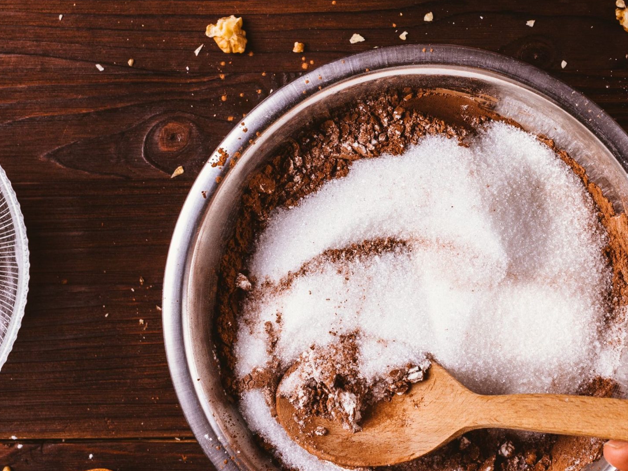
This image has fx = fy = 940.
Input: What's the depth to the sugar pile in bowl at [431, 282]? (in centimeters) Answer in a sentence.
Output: Relative to the camera, the sugar pile in bowl at [431, 282] sits at a depth of 41.2 cm.
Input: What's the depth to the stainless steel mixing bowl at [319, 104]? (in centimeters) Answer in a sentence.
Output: Relative to the camera, the stainless steel mixing bowl at [319, 104] sits at a depth of 41.4 cm.
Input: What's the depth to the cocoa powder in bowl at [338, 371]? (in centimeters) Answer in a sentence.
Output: Relative to the camera, the cocoa powder in bowl at [338, 371] sits at a depth of 40.4 cm.
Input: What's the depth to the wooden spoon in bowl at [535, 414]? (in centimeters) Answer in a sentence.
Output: Relative to the camera, the wooden spoon in bowl at [535, 414] sits at a depth of 38.2 cm.
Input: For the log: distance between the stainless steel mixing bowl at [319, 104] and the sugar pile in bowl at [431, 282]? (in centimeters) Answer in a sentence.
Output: The estimated distance from the sugar pile in bowl at [431, 282] to the stainless steel mixing bowl at [319, 104] is 9.2 cm.
